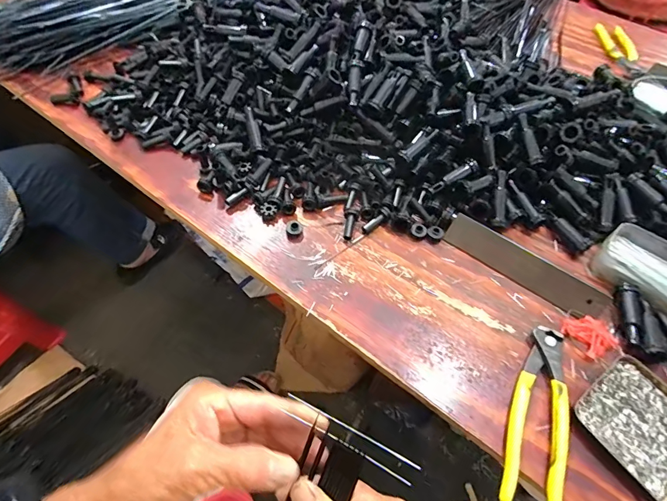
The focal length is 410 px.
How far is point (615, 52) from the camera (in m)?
0.738
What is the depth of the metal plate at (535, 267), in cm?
44.9
